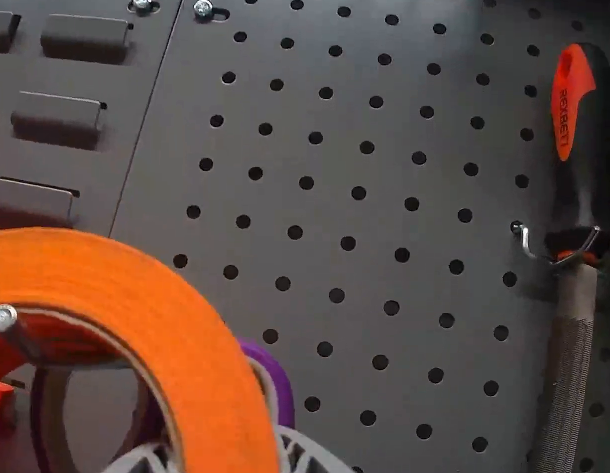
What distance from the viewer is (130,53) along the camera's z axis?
26.0cm

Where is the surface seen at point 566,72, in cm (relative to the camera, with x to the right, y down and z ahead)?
(12.7, -8.1, 24.2)

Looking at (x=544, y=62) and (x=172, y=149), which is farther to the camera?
(x=544, y=62)

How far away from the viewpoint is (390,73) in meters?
0.26

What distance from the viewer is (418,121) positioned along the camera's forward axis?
0.25 m

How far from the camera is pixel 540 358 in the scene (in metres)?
0.22

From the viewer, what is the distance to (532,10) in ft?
0.90

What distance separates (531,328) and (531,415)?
0.04 m

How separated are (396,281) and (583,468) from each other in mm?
119

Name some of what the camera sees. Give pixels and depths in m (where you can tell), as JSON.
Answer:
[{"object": "orange tape roll", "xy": [23, 440]}, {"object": "metal hook", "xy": [6, 319], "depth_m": 0.089}]

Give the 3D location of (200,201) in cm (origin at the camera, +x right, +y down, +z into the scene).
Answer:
(-5.0, -1.9, 23.7)

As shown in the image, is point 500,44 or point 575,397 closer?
point 575,397

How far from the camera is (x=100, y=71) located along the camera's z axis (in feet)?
0.84

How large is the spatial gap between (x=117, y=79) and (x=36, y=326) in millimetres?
196

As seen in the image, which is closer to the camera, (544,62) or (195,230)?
(195,230)

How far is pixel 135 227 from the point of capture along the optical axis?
0.764 feet

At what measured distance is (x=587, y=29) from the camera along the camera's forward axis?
27.3 centimetres

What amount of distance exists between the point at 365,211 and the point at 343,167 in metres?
0.02
